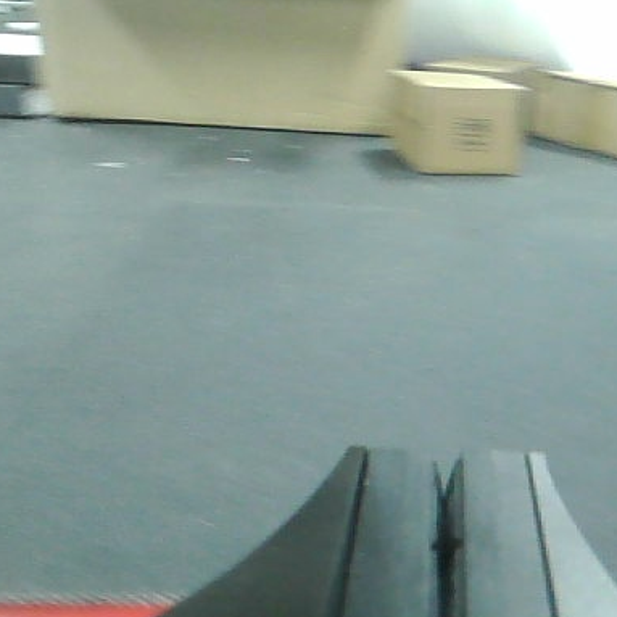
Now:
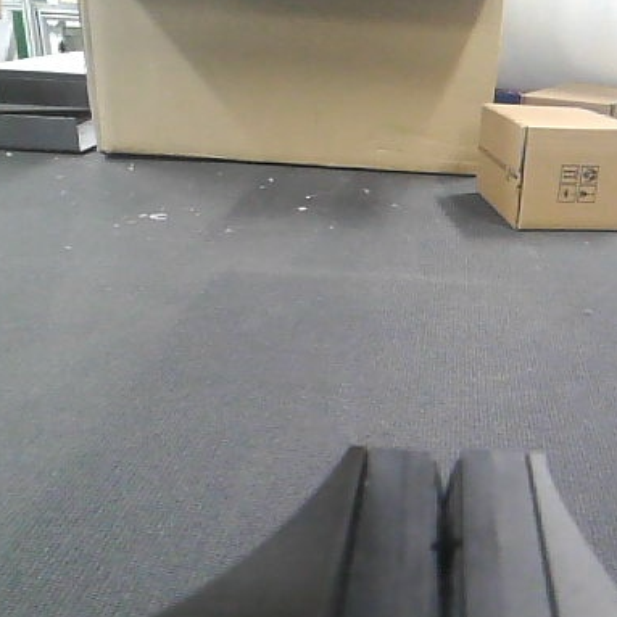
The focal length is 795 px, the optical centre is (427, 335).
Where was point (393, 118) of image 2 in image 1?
[314, 84]
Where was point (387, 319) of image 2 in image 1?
[315, 237]
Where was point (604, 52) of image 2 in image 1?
[500, 27]
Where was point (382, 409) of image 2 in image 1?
[313, 292]
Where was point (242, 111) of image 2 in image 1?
[176, 79]
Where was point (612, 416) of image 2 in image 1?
[489, 293]
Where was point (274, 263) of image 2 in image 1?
[217, 200]
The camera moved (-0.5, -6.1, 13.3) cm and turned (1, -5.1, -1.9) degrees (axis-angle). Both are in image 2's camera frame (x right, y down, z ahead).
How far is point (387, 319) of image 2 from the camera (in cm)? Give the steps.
In image 1: (315, 237)
Lens distortion: small
With the camera's turn undone = (315, 237) rotated by (-1, 5.1, 1.9) degrees = (390, 249)
Parallax in y = 249 - 319 = -70 px
Pixels from centre = 249 - 335 = -86 px
Depth = (focal length · move down - pixels from centre · move ahead) / parallax = (795 · (-6.1) - (-86) · 13.3) / (-70) = (-4849.5 - (-1143.8)) / (-70) = -3705.7 / (-70) = 52.9 cm
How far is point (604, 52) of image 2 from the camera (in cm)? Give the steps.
In image 1: (500, 27)
Lens distortion: small
With the camera's turn undone = (500, 27) rotated by (-1, 5.1, 1.9) degrees = (581, 43)
Parallax in x = 581 - 604 = -23 px
Pixels from centre = 581 - 427 = 154 px
Depth = (focal length · move right - pixels from centre · move ahead) / parallax = (795 · (-0.5) - 154 · 13.3) / (-23) = (-397.5 - 2048.2) / (-23) = -2445.7 / (-23) = 106.3 cm
